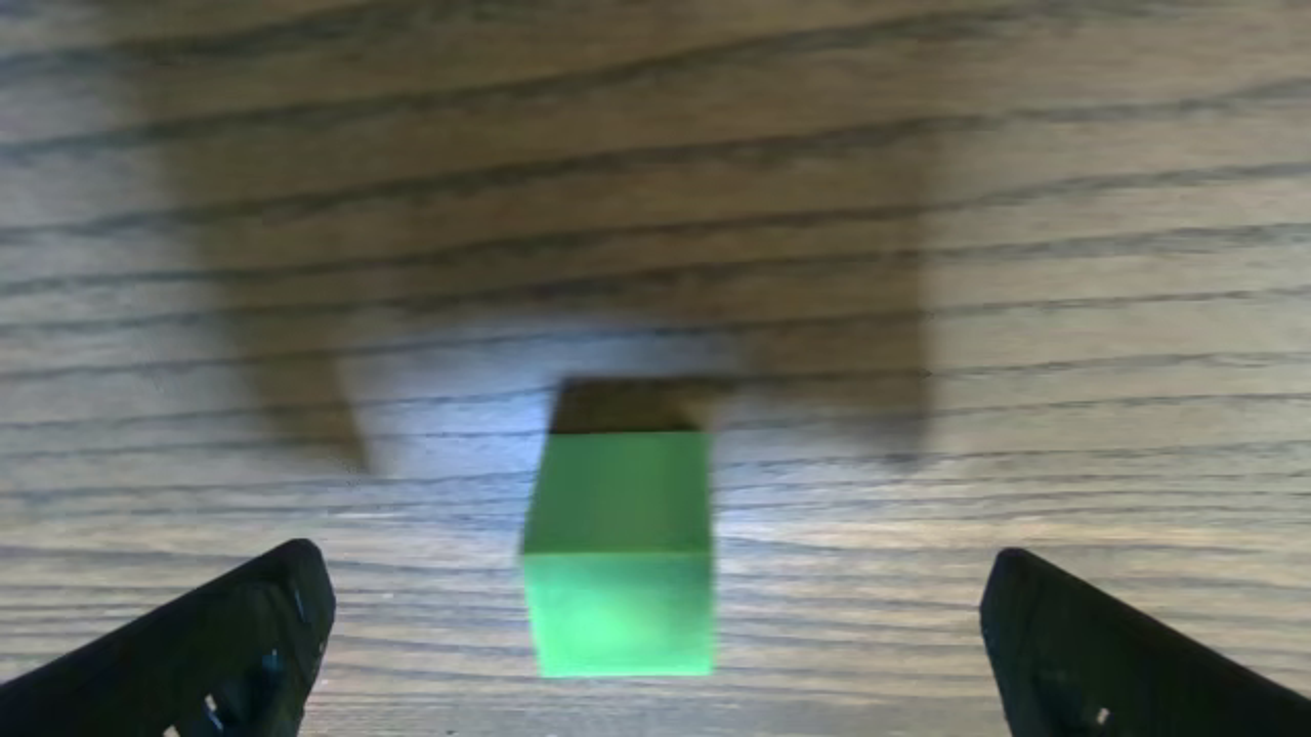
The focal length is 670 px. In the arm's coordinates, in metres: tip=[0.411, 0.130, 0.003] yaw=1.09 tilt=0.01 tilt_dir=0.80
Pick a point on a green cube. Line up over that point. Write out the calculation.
Green cube: at (621, 553)
Where the gripper would land: (654, 581)
Offset right in the image ≈ -0.004 m
Offset up in the image ≈ 0.012 m
Image right, in the arm's axes = (cos(yaw), sin(yaw)) = (cos(1.09), sin(1.09)) = (0.462, 0.887)
Image up, in the arm's axes = (-sin(yaw), cos(yaw)) = (-0.887, 0.462)
Move = offset right × image right + offset up × image up = -0.004 × (0.462, 0.887) + 0.012 × (-0.887, 0.462) = (-0.012, 0.002) m
Goal = tip + move = (0.411, 0.130) + (-0.012, 0.002) = (0.399, 0.132) m
Length of the move = √((-0.012)² + 0.002²) = 0.012 m
Lined up to begin with (within 0.02 m)? 0.012 < 0.02, so yes
